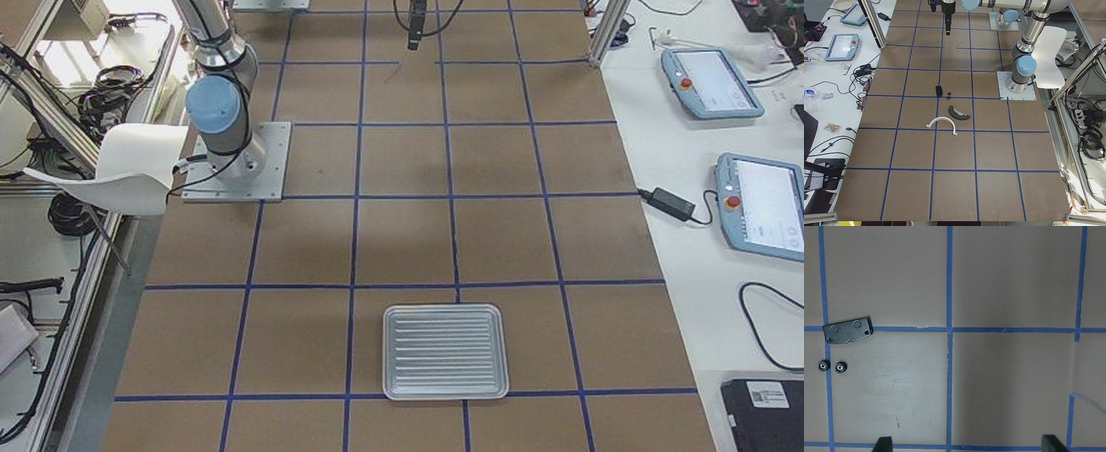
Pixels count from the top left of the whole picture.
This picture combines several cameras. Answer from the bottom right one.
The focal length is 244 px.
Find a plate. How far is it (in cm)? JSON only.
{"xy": [849, 331], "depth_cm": 46.4}
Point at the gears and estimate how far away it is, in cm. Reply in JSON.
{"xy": [823, 365], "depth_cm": 47.7}
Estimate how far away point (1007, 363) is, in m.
0.474
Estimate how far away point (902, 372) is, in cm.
48.1
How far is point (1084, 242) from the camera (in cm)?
44.4
